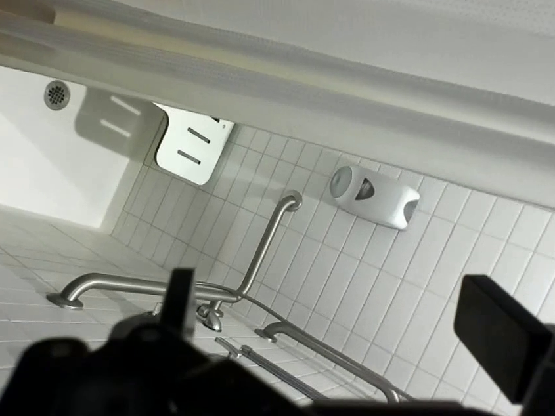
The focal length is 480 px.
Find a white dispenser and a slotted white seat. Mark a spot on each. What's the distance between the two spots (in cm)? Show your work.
White dispenser: at (377, 197), depth ≈ 144.0 cm
Slotted white seat: at (194, 144), depth ≈ 170.9 cm
Gap across the image ≈ 61.0 cm
Depth gap = 170.9 - 144.0 = 26.9 cm
Total distance = √(gap across the image² + depth gap²) = √(61.0² + 26.9²) = 66.7 cm
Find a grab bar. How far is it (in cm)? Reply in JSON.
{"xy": [331, 353], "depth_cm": 136.7}
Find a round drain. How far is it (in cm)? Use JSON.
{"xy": [56, 95], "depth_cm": 172.7}
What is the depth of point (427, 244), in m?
1.400
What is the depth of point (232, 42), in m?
0.810
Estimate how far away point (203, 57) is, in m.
0.841
